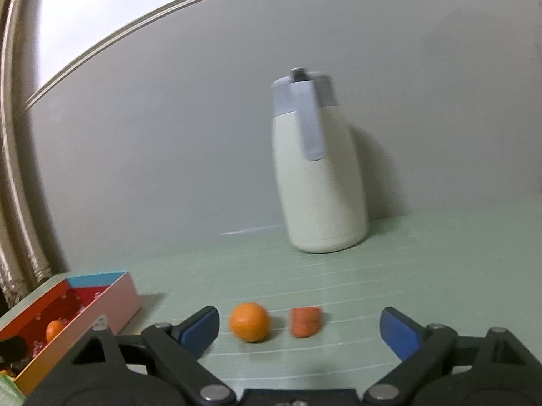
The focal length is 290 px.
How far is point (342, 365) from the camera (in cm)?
21.4
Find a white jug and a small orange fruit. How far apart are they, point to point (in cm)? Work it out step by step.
White jug: pixel (315, 154), depth ≈ 32.7 cm
Small orange fruit: pixel (248, 320), depth ≈ 25.0 cm
Offset in the image plane ≈ 18.6 cm
Depth offset = 32.7 − 25.0 = 7.7 cm
Total distance = √(offset in the image plane² + depth offset²) = √(18.6² + 7.7²) = 20.1 cm
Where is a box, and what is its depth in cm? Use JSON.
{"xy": [62, 301], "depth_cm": 34.6}
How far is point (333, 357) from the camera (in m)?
0.225
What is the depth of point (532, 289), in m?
0.225
